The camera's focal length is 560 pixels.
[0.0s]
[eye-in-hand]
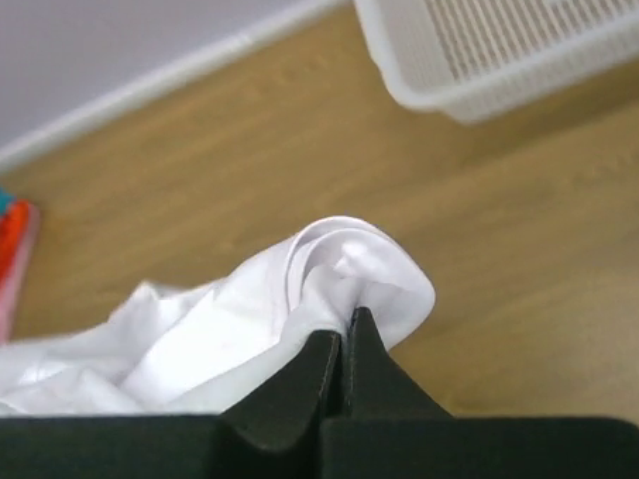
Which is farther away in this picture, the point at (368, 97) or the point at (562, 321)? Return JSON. {"result": "point at (368, 97)"}
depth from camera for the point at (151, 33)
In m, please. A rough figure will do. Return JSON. {"result_m": 0.67}
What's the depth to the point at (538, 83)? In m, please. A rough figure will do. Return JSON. {"result_m": 0.45}
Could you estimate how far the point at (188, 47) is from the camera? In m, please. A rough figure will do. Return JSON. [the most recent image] {"result_m": 0.70}
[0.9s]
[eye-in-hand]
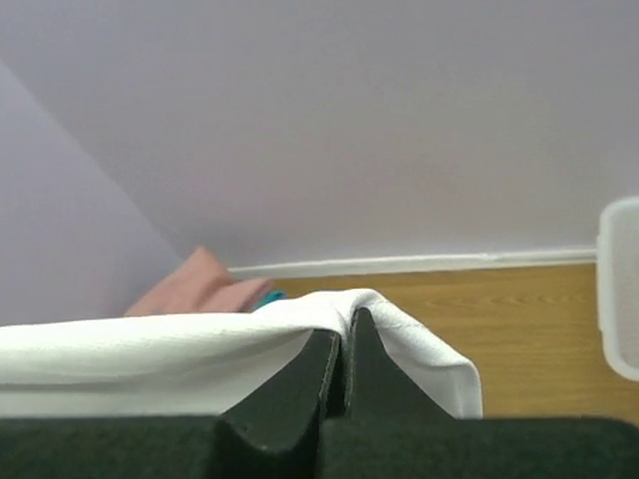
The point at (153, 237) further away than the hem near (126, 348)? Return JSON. {"result": true}
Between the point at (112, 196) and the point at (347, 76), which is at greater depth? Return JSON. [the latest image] {"result": "point at (112, 196)"}
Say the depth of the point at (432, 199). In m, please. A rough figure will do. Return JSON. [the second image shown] {"result_m": 0.82}
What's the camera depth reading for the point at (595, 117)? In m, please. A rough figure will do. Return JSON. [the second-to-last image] {"result_m": 0.45}
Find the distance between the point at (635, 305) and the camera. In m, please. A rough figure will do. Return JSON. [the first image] {"result_m": 0.39}
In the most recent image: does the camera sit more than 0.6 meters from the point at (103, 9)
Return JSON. {"result": true}
